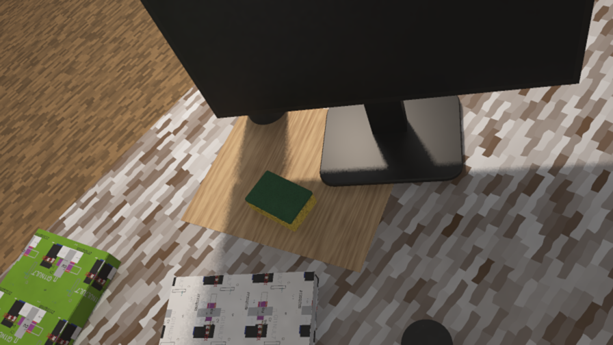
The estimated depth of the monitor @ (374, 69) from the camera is 726 mm.
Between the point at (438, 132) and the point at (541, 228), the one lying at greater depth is the point at (438, 132).
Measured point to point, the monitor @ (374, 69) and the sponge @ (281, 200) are 241 mm apart.
